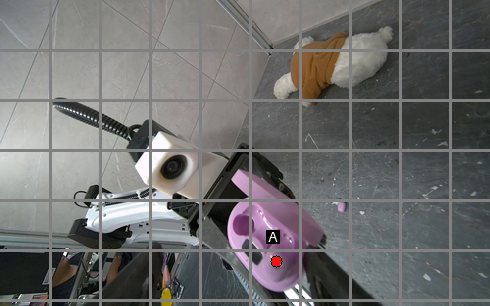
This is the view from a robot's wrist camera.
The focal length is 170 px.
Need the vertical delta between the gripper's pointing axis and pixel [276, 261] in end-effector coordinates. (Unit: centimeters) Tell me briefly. Should be 0.9cm down.
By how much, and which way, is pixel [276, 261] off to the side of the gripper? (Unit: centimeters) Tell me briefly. Looks like 2.5cm to the right.
